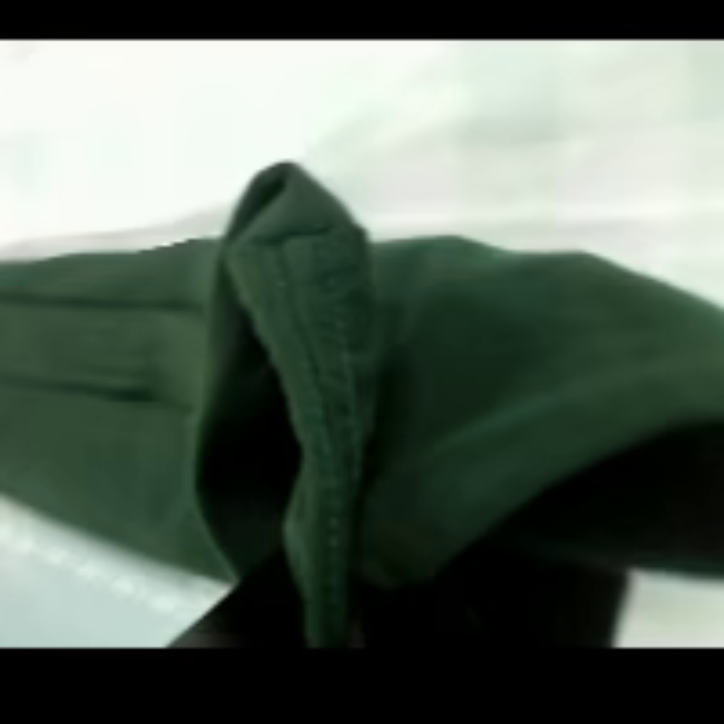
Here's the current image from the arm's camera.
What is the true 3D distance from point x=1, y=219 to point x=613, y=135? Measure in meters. Around 0.375 m.
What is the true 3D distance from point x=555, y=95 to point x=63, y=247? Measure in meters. Around 0.295 m.
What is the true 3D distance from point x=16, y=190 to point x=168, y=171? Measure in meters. Around 0.138 m.
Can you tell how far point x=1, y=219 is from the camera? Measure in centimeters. 49.7 cm from the camera.
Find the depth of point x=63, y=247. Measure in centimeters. I'd say 46.0 cm.
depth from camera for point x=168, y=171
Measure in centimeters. Somewhere near 40.0 cm.
